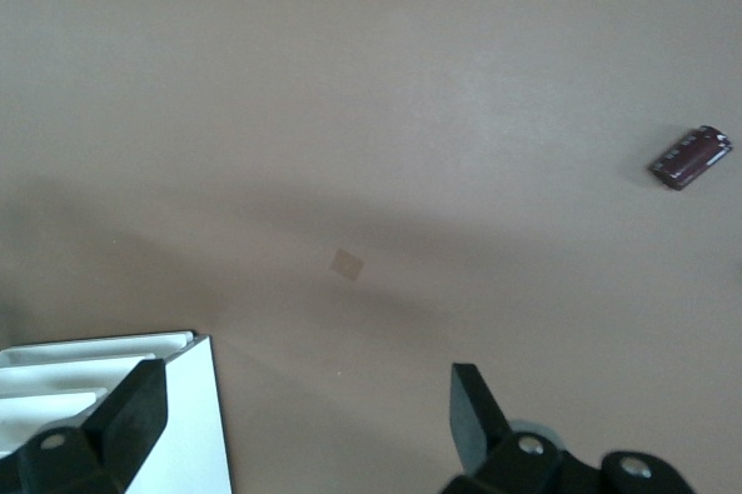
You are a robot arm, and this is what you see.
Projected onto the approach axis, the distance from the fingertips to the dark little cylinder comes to 9.3 inches.
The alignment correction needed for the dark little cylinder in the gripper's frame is 12.1 inches right and 3.0 inches up.
